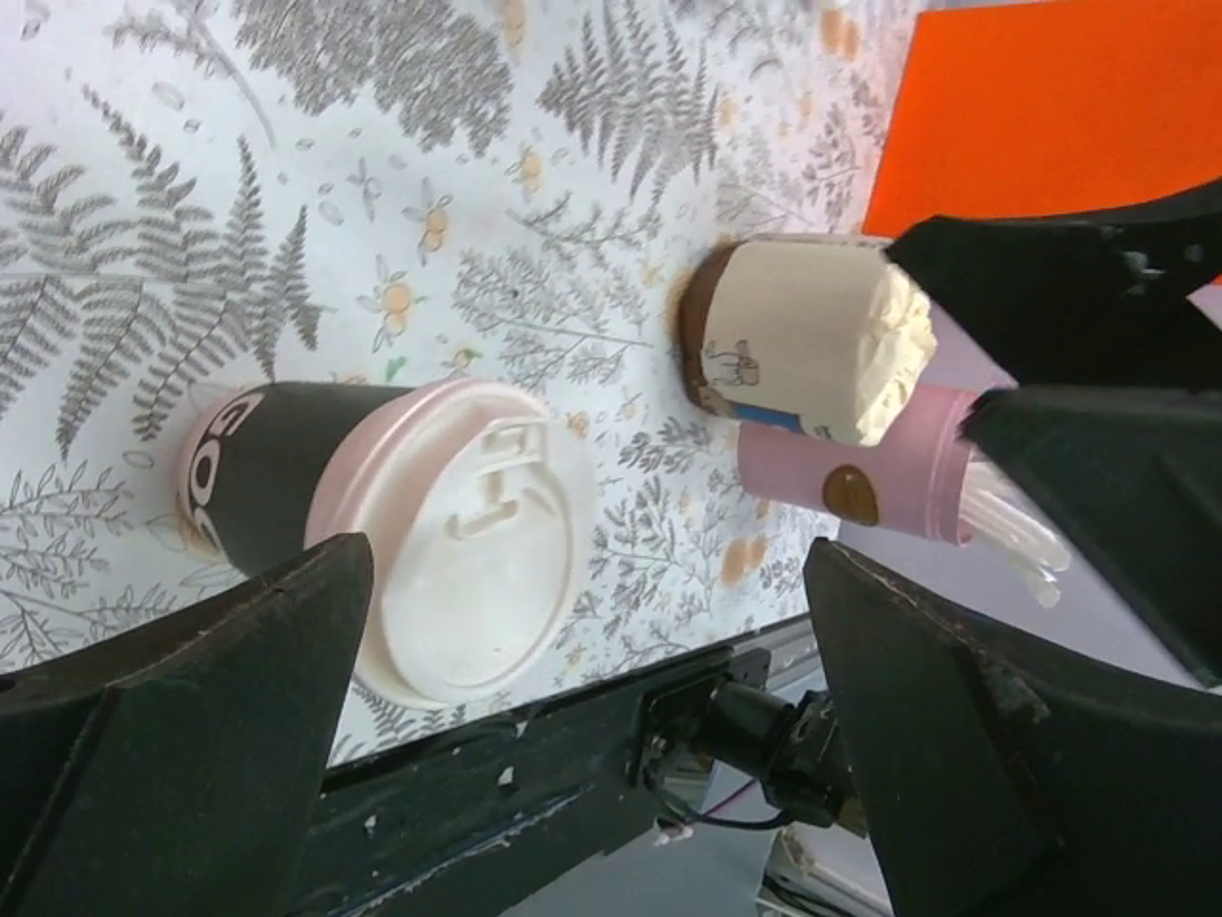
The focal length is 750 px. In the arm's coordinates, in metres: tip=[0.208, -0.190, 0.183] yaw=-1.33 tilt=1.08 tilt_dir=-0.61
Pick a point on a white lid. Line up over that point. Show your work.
White lid: pixel (485, 568)
Spot straight below the gripper: (441, 515)
Gap right in the image ≈ 0.016 m
Gap up in the image ≈ -0.019 m
Image right, in the arm's axes = (cos(yaw), sin(yaw)) = (cos(-1.33), sin(-1.33)) = (0.238, -0.971)
Image up, in the arm's axes = (-sin(yaw), cos(yaw)) = (0.971, 0.238)
Move = gap right × image right + gap up × image up = 0.016 × (0.238, -0.971) + (-0.019) × (0.971, 0.238) = (-0.015, -0.020) m
Goal = tip + move = (0.208, -0.190) + (-0.015, -0.020) = (0.193, -0.210) m
Length of the move = √((-0.015)² + (-0.020)²) = 0.025 m
Already lined up (within 0.02 m)? 0.025 ≥ 0.02, so no
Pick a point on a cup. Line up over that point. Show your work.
Cup: pixel (902, 486)
Spot straight below the gripper: (441, 515)
Gap right in the image ≈ 0.380 m
Gap up in the image ≈ -0.080 m (measured parallel to the ground, though from here the point appears above the landing spot)
Image right, in the arm's axes = (cos(yaw), sin(yaw)) = (cos(-1.33), sin(-1.33)) = (0.238, -0.971)
Image up, in the arm's axes = (-sin(yaw), cos(yaw)) = (0.971, 0.238)
Move = gap right × image right + gap up × image up = 0.380 × (0.238, -0.971) + (-0.080) × (0.971, 0.238) = (0.013, -0.388) m
Goal = tip + move = (0.208, -0.190) + (0.013, -0.388) = (0.221, -0.578) m
Length of the move = √(0.013² + (-0.388)²) = 0.388 m
Already lined up (within 0.02 m)? 0.388 ≥ 0.02, so no
